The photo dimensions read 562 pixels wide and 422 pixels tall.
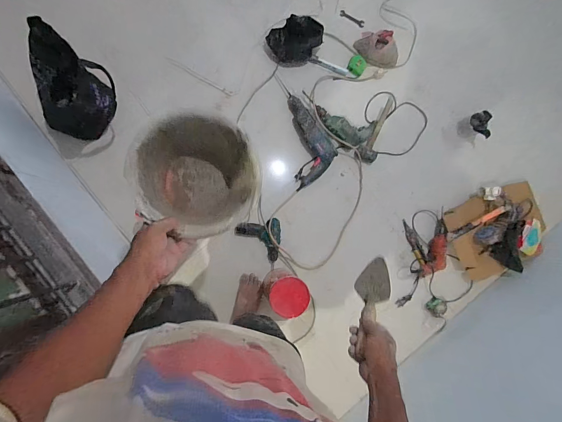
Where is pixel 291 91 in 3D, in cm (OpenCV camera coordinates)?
(4.8, -53.8, 138.9)

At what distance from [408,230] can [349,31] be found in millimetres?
983

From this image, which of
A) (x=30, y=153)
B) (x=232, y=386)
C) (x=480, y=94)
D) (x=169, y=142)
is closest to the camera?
(x=232, y=386)

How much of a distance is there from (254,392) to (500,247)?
155.6 centimetres

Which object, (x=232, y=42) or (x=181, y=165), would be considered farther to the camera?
(x=232, y=42)

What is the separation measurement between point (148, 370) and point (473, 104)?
1689mm

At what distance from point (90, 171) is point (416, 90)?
5.124 ft

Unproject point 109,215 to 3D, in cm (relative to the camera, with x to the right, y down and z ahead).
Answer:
(-75.1, 2.1, 135.2)

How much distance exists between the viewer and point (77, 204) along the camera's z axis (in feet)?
4.210

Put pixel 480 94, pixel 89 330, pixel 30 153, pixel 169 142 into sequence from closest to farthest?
pixel 89 330 < pixel 169 142 < pixel 30 153 < pixel 480 94

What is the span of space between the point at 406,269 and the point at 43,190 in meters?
1.557

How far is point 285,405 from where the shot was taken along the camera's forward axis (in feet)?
0.917

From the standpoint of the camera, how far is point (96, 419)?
8.14 inches

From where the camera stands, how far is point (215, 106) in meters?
1.354

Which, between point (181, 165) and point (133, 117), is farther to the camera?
point (133, 117)

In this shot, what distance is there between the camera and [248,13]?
148.1cm

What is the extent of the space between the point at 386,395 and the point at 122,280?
47.6cm

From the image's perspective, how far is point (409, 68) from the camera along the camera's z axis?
1.527 meters

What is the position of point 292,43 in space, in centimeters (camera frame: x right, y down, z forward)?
(5.3, -74.5, 137.4)

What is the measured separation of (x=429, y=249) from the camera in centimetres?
147.2

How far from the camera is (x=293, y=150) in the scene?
4.545ft

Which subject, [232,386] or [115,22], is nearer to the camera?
[232,386]

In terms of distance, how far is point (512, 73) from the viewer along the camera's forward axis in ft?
4.913
